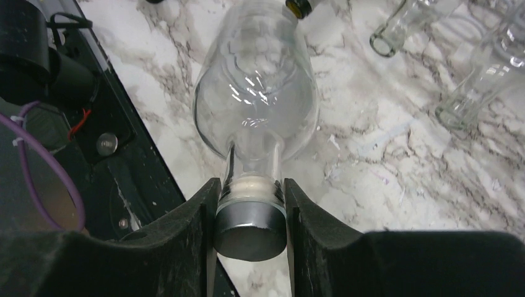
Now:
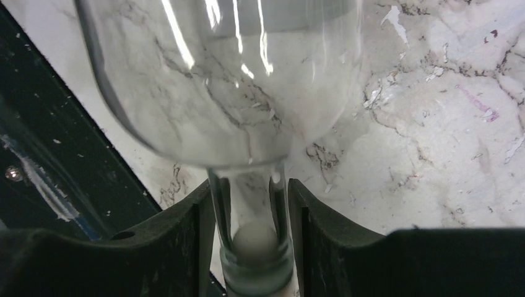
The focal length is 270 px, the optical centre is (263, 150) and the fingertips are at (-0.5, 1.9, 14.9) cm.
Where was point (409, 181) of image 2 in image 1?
[354, 219]
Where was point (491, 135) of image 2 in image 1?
[389, 191]
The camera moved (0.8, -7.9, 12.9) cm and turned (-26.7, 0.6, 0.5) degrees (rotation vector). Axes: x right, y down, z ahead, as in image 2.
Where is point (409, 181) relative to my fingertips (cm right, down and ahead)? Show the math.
Match in image 1: (354, 219)
Lens distortion: small
With the camera's turn undone = (354, 219) rotated by (26.7, -0.6, -0.5) degrees = (350, 90)
Parallax in y = 90 - 181 = -91 px
Pixels from centre = 90 - 150 = -60 px
Depth = (focal length × move down - pixels from centre × move ahead) / parallax = (270 × (-7.9) - (-60) × 12.9) / (-91) = (-2133 - (-774)) / (-91) = -1359 / (-91) = 14.9 cm
Right of the camera = (x - centre x) × depth / focal length = (409 - 263) × 14.9 / 270 = 8.1 cm
Down from the camera = (y - centre y) × depth / focal length = (181 - 150) × 14.9 / 270 = 1.7 cm
From the fingertips = (right, down, depth) - fingertips = (8.1, 1.7, 14.9) - (-0.5, 1.9, 14.9) = (8.6, -0.2, 0.0) cm
Between the fingers? no
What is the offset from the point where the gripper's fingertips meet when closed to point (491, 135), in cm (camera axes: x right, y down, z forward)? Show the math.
Match in image 1: (389, 191)
Lens distortion: small
With the camera's turn undone = (389, 191) rotated by (26.7, -0.6, -0.5) degrees = (390, 61)
Parallax in x = 390 - 491 = -101 px
Pixels from centre = 390 - 263 = 127 px
Depth = (focal length × move right - pixels from centre × move ahead) / parallax = (270 × 0.8 - 127 × 12.9) / (-101) = (216 - 1638.3) / (-101) = -1422.3 / (-101) = 14.1 cm
Right of the camera ≈ 12.1 cm
Down from the camera ≈ -0.8 cm
From the fingertips = (right, down, depth) - fingertips = (12.1, -0.8, 14.1) - (-0.5, 1.9, 14.9) = (12.6, -2.7, -0.8) cm
Between the fingers? no
